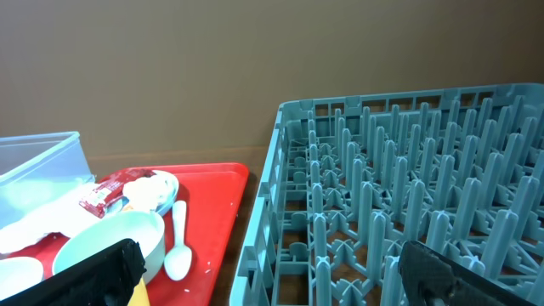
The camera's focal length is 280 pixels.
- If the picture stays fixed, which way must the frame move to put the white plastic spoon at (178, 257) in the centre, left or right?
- left
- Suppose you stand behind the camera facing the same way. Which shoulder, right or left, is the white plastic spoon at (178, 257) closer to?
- left
